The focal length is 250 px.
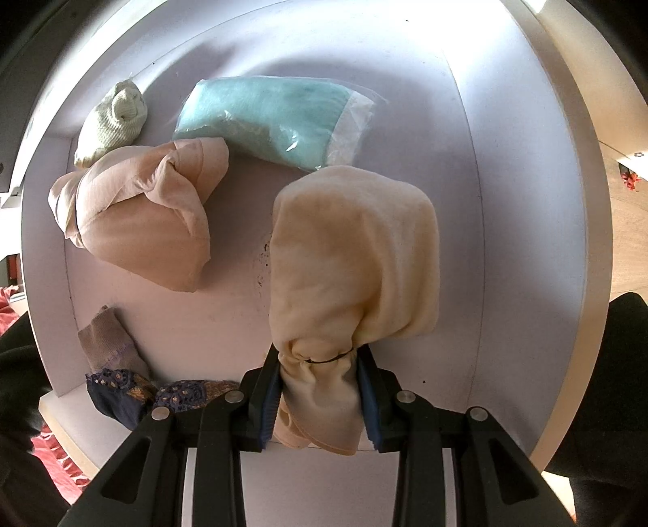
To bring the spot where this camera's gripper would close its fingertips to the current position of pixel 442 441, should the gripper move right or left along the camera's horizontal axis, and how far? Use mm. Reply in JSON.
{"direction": "right", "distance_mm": 36}

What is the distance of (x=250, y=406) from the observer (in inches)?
2.74

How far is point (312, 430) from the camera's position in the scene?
0.287ft

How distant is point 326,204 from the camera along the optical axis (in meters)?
0.074

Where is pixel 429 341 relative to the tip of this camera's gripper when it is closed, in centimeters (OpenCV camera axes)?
(6.3, -0.1, 0.4)

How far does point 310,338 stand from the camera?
8.4 cm

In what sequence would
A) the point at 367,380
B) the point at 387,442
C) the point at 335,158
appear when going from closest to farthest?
the point at 387,442 < the point at 367,380 < the point at 335,158

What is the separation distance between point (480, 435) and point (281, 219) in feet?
0.303

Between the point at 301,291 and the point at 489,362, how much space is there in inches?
5.19

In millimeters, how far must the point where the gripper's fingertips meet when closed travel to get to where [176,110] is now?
218

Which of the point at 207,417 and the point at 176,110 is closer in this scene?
the point at 207,417

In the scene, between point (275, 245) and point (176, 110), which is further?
point (176, 110)

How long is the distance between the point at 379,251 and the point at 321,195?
25 mm

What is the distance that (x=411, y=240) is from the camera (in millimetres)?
79

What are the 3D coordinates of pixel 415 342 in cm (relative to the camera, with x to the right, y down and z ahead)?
(5.6, 3.6, 13.5)

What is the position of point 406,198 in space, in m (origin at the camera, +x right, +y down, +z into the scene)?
(0.029, -0.028, 0.079)

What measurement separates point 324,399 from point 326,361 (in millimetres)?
15

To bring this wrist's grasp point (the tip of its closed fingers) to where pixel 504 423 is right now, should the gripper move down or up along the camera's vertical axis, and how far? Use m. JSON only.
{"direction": "down", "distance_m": 0.071}

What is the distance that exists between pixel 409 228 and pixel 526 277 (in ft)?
0.343

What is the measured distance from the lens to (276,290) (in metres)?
0.086

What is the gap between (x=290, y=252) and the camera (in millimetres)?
80

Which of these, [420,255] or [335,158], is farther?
[335,158]

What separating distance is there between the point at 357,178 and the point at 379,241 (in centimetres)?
2.4

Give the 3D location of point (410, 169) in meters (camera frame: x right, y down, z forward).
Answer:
(0.052, -0.064, 0.126)

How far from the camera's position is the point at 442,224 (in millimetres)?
124

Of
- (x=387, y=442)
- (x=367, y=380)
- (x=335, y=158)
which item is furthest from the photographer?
(x=335, y=158)

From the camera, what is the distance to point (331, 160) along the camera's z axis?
0.117 metres
